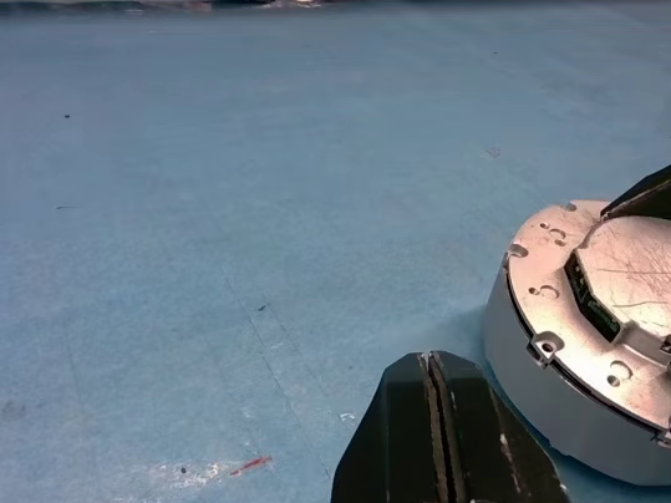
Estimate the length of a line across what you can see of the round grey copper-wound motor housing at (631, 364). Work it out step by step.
Physical size ~ 7.9 cm
Edge pixels: (631, 217), (631, 482)
Apparent size = 482 - 217 = 265 px
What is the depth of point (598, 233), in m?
0.147
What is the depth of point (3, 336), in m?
0.151
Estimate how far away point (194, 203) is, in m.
0.217
